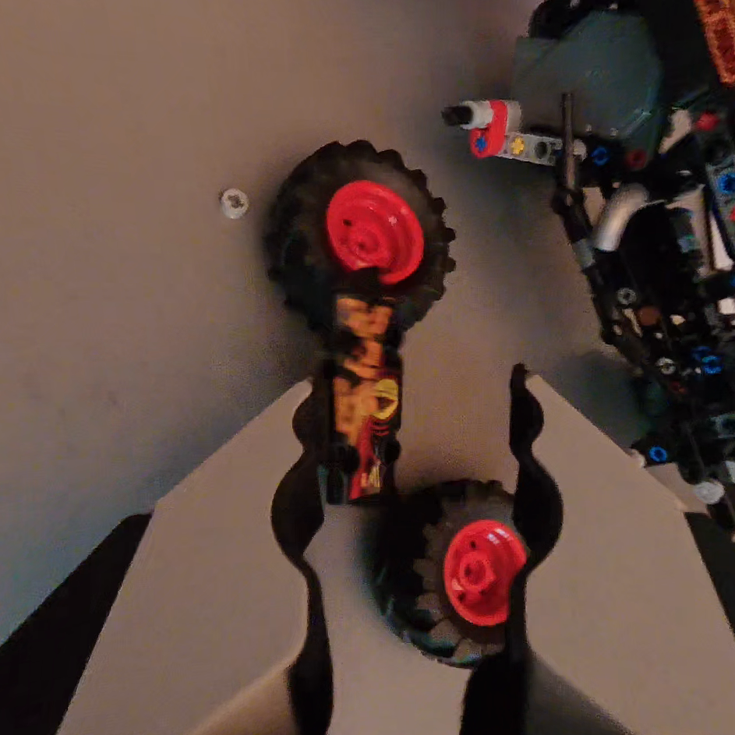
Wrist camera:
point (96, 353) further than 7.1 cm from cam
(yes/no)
yes
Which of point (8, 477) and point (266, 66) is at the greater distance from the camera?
point (266, 66)
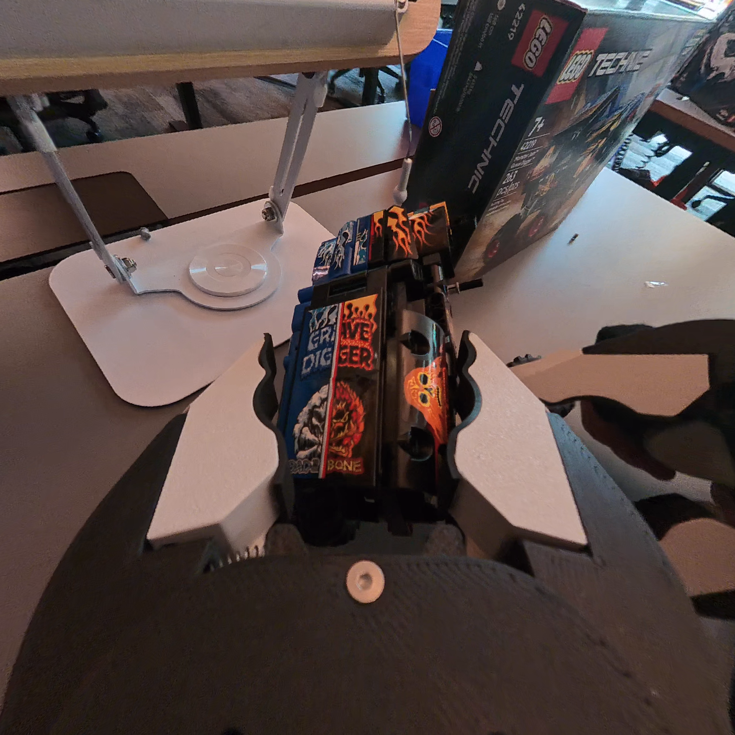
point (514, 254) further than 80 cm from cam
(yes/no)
no
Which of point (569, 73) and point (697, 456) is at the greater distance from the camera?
point (569, 73)
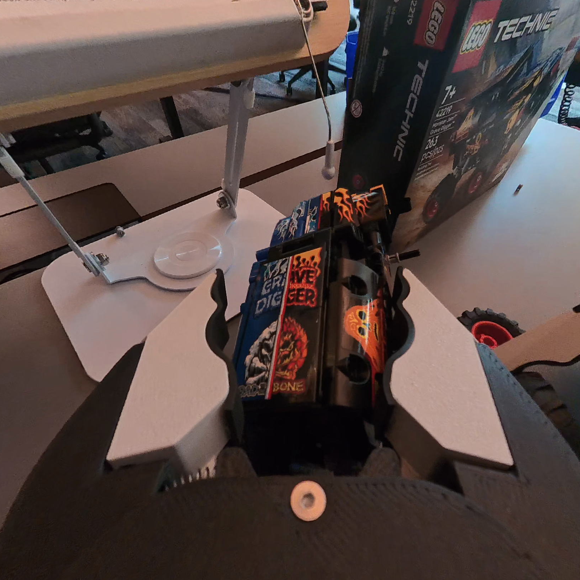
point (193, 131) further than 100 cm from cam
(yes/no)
yes
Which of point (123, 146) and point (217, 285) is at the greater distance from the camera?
point (123, 146)
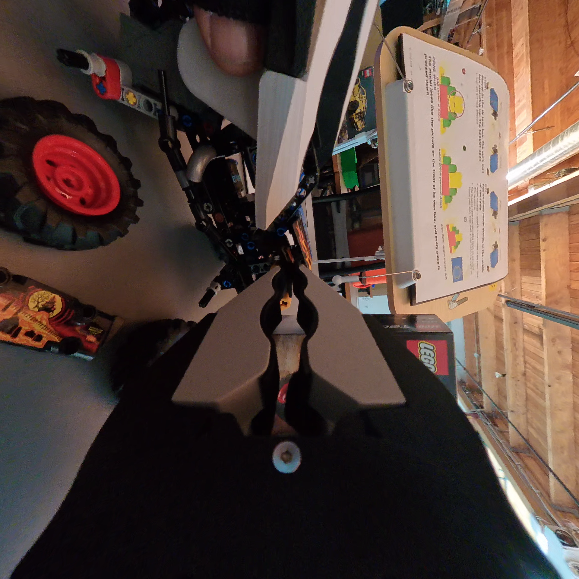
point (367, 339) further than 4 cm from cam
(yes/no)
yes
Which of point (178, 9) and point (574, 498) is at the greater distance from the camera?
point (574, 498)
